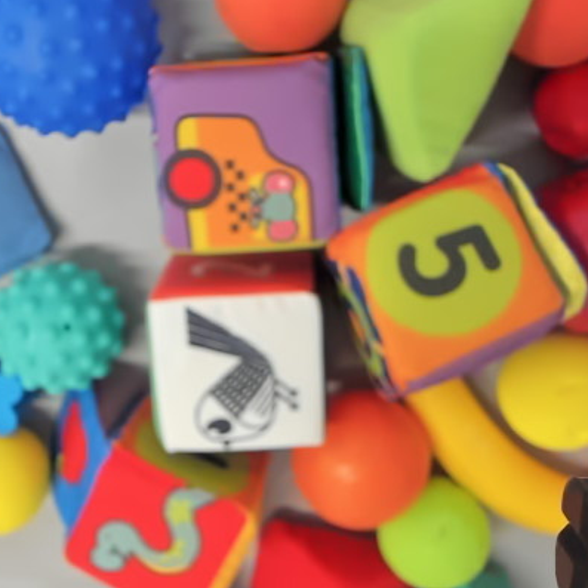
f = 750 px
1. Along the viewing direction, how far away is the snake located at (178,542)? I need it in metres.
0.365 metres
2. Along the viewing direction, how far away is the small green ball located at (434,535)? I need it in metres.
0.388 metres
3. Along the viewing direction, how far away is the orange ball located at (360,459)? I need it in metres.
0.362 metres
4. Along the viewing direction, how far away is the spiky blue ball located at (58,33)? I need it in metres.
0.294 metres
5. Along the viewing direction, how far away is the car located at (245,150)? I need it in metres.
0.305 metres
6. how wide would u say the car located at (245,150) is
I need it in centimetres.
5.9 centimetres
